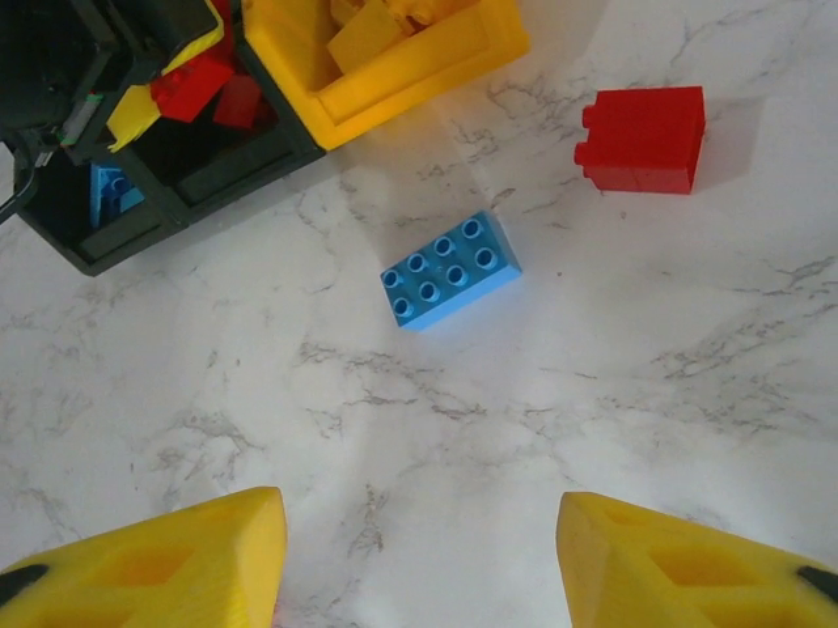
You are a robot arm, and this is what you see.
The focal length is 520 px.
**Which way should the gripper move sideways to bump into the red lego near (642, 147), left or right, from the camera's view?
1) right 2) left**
1) right

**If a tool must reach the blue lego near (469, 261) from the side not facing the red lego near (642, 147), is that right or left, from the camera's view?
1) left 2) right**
1) left

